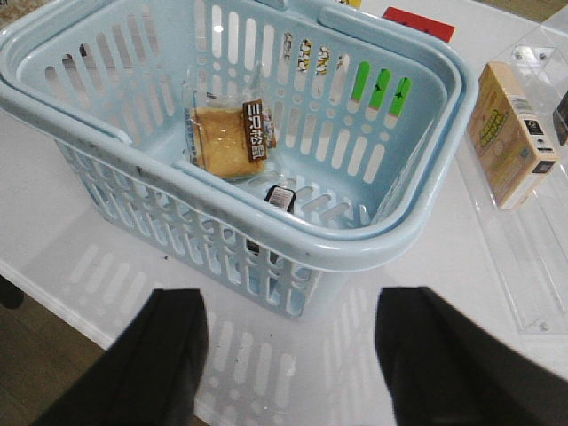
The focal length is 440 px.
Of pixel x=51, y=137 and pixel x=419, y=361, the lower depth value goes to pixel x=419, y=361.
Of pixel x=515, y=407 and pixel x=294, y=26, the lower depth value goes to pixel x=515, y=407.
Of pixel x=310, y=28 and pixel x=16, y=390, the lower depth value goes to pixel x=310, y=28.
